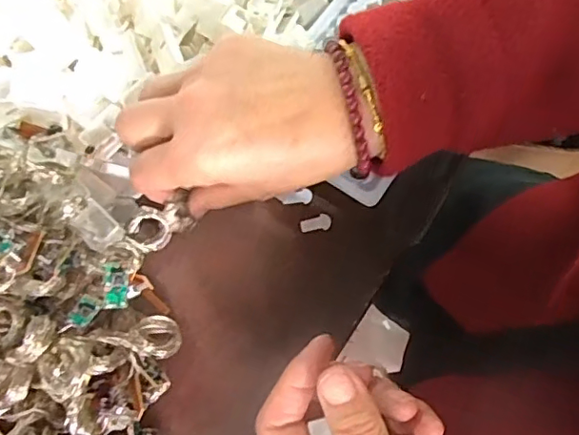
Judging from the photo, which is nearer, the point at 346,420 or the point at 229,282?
the point at 346,420

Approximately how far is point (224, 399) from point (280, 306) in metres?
0.056

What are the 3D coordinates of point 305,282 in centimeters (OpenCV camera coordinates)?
(0.9, 3.7, 31.6)

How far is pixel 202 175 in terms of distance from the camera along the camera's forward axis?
0.252 m

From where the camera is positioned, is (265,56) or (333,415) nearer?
(333,415)

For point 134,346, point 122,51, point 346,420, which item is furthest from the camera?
point 122,51

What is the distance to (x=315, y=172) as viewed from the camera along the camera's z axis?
0.845ft

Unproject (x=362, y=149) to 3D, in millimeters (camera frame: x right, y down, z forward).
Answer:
(32, -30, 247)

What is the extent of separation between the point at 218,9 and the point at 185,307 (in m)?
0.171

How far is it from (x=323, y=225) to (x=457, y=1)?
0.470 ft

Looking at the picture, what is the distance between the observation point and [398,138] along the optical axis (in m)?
0.246

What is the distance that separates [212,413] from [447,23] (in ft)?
0.720

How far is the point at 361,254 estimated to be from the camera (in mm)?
319

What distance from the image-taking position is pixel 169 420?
296mm

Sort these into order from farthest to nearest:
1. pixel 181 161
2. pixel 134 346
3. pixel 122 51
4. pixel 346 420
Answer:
1. pixel 122 51
2. pixel 134 346
3. pixel 181 161
4. pixel 346 420

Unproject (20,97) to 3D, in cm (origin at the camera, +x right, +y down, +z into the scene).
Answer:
(-14.5, -6.4, 31.2)

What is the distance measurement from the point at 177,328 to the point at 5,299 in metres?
0.084

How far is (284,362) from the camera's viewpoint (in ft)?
0.983

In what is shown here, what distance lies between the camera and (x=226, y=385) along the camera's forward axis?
0.977ft

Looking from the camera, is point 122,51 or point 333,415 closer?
point 333,415

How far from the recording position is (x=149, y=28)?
13.05 inches

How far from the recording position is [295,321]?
1.008 feet

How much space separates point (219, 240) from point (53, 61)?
13.2 cm
